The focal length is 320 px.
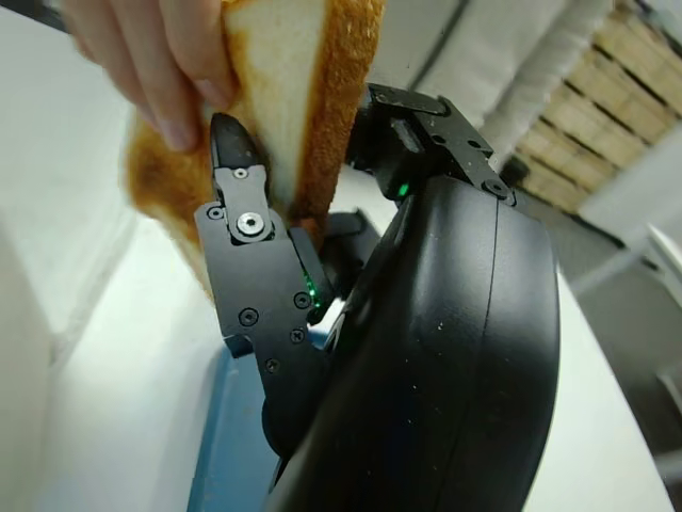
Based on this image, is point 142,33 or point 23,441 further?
point 23,441

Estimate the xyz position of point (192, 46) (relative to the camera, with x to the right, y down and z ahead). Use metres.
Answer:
(-0.042, -0.063, 0.097)

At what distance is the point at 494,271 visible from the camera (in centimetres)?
6.6

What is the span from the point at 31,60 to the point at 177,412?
1.302ft

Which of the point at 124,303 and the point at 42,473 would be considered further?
the point at 124,303

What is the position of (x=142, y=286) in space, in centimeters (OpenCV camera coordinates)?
(-13.7, 2.6, 23.4)

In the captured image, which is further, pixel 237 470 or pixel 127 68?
pixel 237 470

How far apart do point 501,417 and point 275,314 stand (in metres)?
0.05

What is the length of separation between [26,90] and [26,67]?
0.04 meters

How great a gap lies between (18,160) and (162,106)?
0.24 metres

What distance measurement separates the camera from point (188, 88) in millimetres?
111

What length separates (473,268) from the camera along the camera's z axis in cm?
6.5

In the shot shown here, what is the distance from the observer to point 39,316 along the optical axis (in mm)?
152

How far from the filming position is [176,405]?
19.7 centimetres

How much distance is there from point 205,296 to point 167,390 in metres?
0.07

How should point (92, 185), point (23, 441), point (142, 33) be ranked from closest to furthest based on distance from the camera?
point (142, 33) → point (23, 441) → point (92, 185)

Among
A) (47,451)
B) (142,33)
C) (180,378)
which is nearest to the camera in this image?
(142,33)

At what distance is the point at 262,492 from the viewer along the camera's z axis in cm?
18.4

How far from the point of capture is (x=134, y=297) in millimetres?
227

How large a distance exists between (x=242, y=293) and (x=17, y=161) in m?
0.30

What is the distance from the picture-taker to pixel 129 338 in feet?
0.69

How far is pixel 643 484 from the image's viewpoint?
1.101 ft

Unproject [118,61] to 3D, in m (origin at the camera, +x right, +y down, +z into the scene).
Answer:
(-0.071, -0.064, 0.106)
